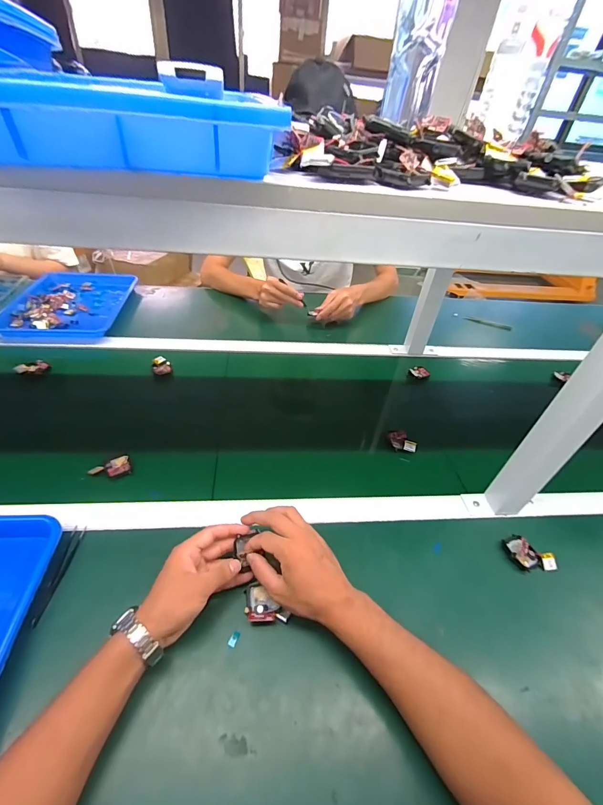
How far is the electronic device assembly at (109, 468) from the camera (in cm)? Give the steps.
Opposite edges: (87, 475), (129, 458)
Real size ≈ 7.2 cm
Size in pixels = √((129 - 87)² + (475 - 458)²) = 45 px
Focal length ≈ 350 px
Distance = focal length × real size / size in pixels = 350 × 7.2 / 45 = 56.0 cm
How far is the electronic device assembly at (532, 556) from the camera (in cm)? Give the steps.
Opposite edges: (502, 540), (556, 570)
Real size ≈ 8.8 cm
Size in pixels = √((556 - 502)² + (570 - 540)²) = 62 px
Distance = focal length × real size / size in pixels = 350 × 8.8 / 62 = 49.7 cm
